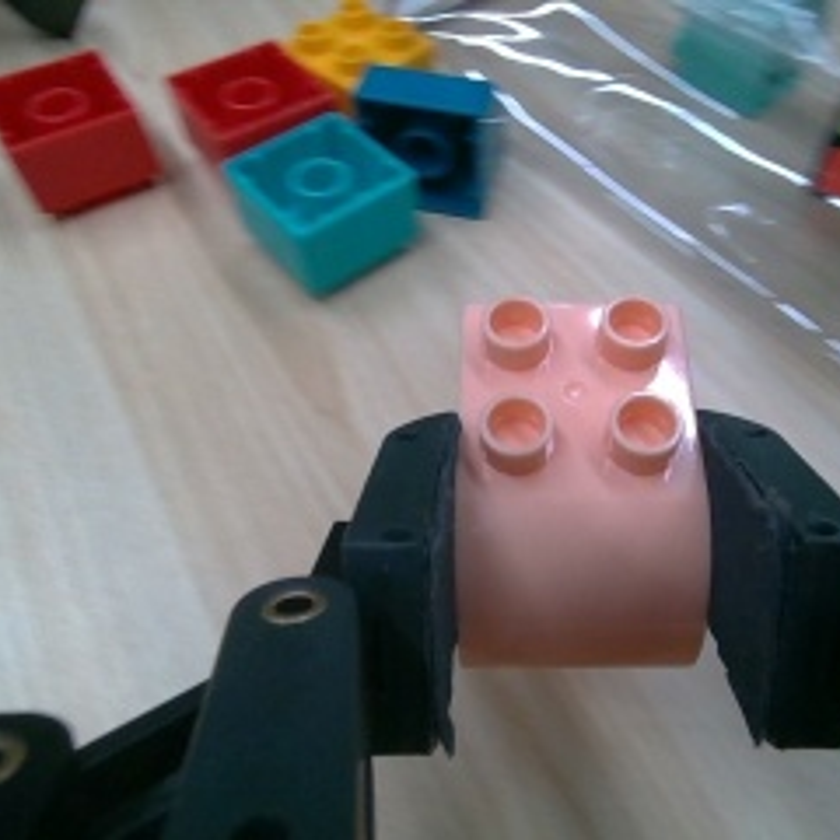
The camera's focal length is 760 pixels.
* **width across the red brick located at (68, 124):** 0.031 m
